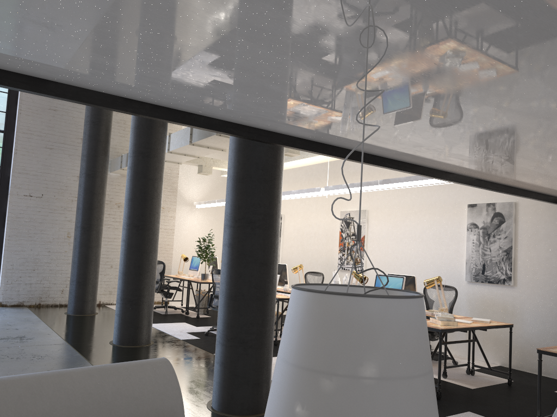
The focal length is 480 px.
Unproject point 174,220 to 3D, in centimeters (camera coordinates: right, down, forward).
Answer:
(-255, 10, 1187)

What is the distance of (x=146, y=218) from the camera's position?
685cm

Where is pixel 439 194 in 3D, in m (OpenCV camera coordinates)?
(2.65, -0.35, 7.94)

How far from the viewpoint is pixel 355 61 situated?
2.15 metres

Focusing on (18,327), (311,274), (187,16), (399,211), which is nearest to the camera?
(187,16)

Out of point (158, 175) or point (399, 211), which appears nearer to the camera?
point (158, 175)

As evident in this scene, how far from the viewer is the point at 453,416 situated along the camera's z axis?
4.44 meters

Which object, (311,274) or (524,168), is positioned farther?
(311,274)

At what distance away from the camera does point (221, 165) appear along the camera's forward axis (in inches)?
395

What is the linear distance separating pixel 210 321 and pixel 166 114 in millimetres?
6910

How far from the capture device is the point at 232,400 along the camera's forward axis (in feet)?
13.6

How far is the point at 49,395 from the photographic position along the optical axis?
7.21ft

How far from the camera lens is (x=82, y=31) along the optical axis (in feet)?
6.57

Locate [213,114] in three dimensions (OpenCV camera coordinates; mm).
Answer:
(-420, -658, 3119)

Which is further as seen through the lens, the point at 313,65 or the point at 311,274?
the point at 311,274

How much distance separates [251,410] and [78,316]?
607 centimetres

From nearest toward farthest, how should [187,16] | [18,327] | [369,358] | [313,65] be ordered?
[369,358], [187,16], [313,65], [18,327]

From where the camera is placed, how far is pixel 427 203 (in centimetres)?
812

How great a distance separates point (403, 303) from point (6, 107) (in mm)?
11106

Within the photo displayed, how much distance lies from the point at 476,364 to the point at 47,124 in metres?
9.40

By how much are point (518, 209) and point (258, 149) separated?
14.4ft

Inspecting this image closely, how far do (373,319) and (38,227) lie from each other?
1050 cm

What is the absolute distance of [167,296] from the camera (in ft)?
33.4
